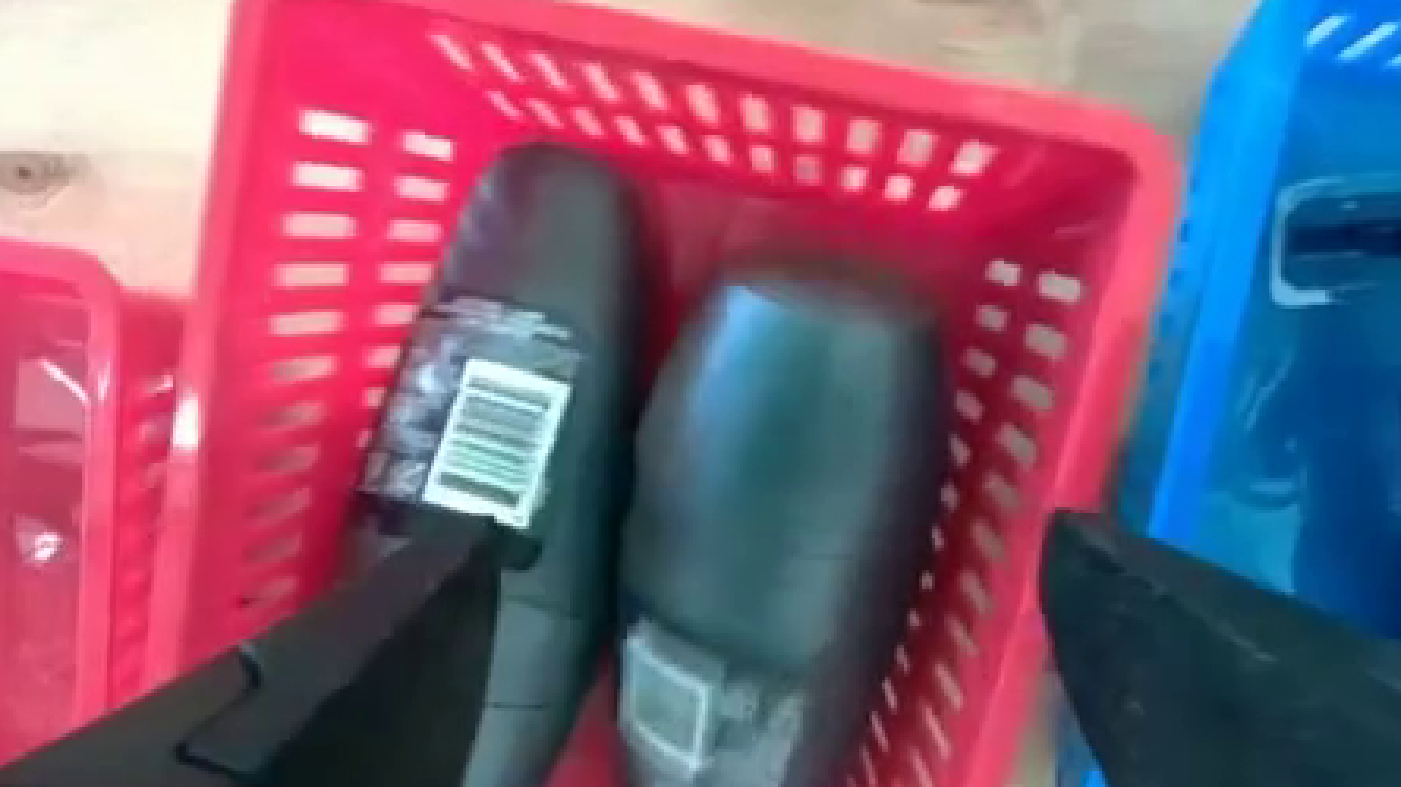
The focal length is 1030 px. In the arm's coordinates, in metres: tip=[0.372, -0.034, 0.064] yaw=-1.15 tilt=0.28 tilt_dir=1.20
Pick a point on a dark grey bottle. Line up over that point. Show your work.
Dark grey bottle: pixel (798, 410)
Spot straight below the gripper: (817, 504)
Error right in the image ~ -0.003 m
Error up in the image ~ 0.012 m
Image right, in the arm's axes = (cos(yaw), sin(yaw)) = (cos(-1.15), sin(-1.15)) = (0.408, -0.913)
Image up, in the arm's axes = (-sin(yaw), cos(yaw)) = (0.913, 0.408)
Move = error right * image right + error up * image up = -0.003 * (0.408, -0.913) + 0.012 * (0.913, 0.408) = (0.010, 0.008) m
Goal = tip + move = (0.372, -0.034) + (0.010, 0.008) = (0.382, -0.026) m
Length of the move = sqrt(0.010**2 + 0.008**2) = 0.013 m
Lined up before moving (within 0.02 m)? 0.013 < 0.02, so yes
